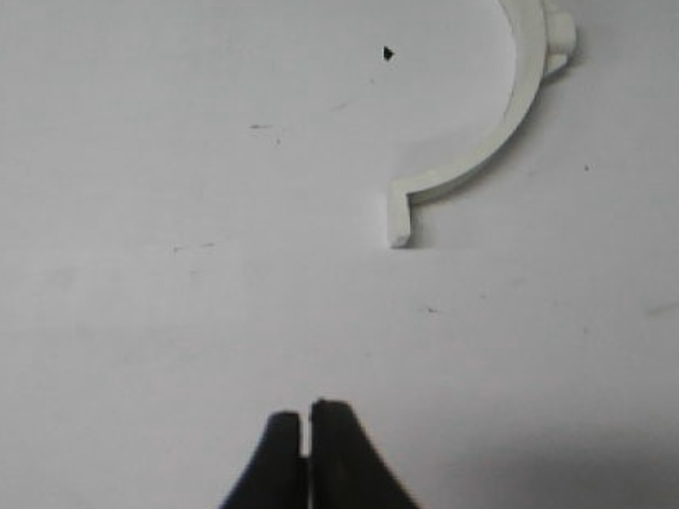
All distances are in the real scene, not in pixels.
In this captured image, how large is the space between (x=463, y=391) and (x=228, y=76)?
5.82 inches

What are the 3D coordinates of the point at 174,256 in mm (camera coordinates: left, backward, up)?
(61, -296, -1)

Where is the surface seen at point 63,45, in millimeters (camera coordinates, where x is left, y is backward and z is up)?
(108, -311, 82)

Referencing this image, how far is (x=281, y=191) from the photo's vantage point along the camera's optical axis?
30.3 centimetres

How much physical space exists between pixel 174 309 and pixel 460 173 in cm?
11.4

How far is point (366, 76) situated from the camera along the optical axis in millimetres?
314

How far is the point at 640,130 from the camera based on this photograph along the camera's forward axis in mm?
313

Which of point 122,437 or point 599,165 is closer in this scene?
point 122,437

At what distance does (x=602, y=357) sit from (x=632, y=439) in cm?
2.9

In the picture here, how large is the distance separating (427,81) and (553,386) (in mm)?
123

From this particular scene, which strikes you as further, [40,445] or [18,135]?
[18,135]

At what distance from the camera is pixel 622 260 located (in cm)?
30.2

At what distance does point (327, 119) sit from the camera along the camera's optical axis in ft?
1.016

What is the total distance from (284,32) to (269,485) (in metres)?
0.253

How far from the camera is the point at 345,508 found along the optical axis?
8.6cm

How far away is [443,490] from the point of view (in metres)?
0.284

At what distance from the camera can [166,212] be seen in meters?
0.300

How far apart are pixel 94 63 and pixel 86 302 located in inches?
3.69

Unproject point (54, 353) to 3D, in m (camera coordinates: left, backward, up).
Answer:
(0.102, -0.287, -0.036)

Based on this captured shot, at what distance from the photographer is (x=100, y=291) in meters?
0.293

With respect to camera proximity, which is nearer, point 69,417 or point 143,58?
point 69,417
